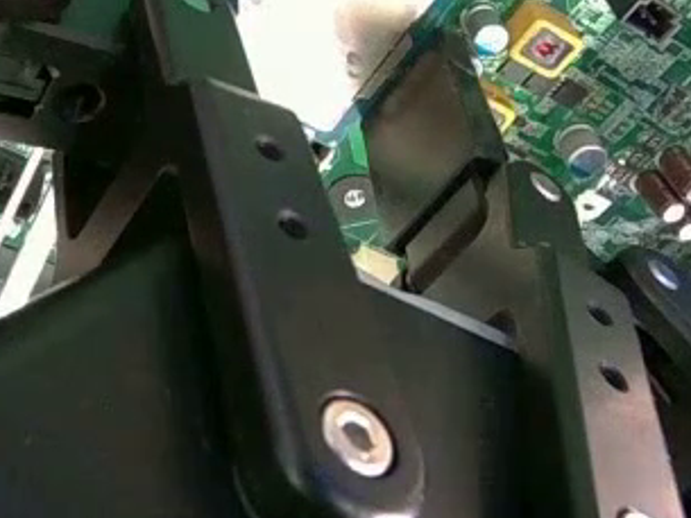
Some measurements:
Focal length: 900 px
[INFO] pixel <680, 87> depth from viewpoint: 7 in
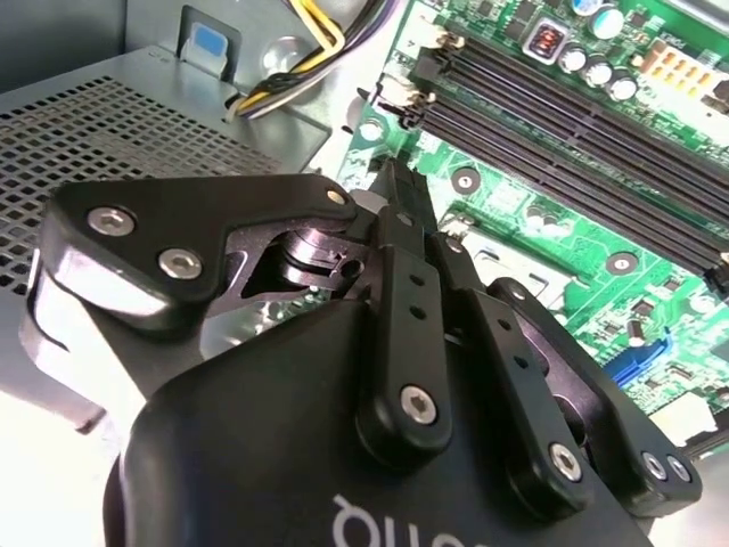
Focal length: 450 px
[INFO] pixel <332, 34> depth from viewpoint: 5 in
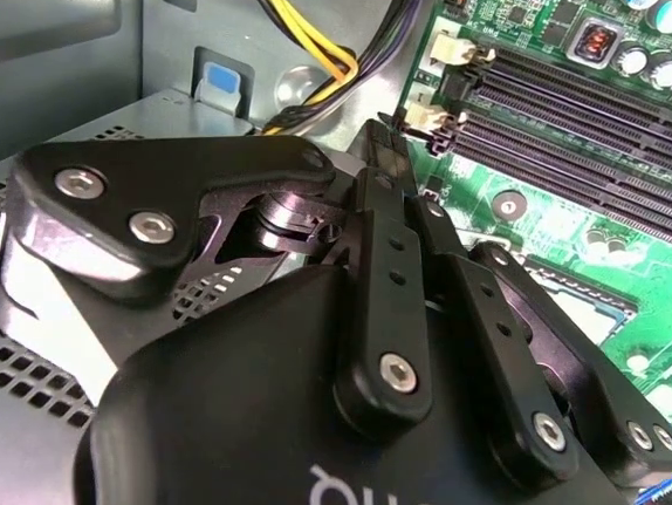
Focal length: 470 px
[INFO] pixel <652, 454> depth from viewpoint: 3 in
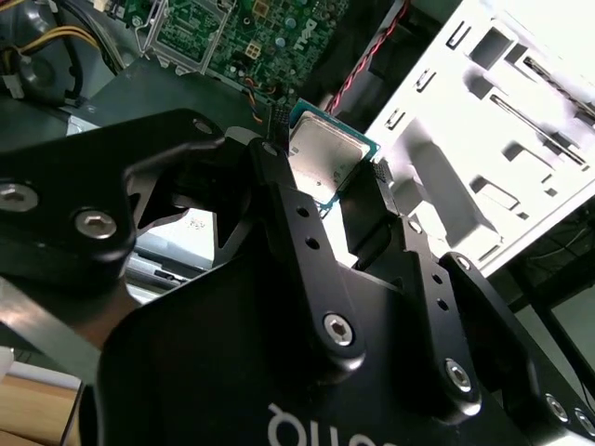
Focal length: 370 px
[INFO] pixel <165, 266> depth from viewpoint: 10 in
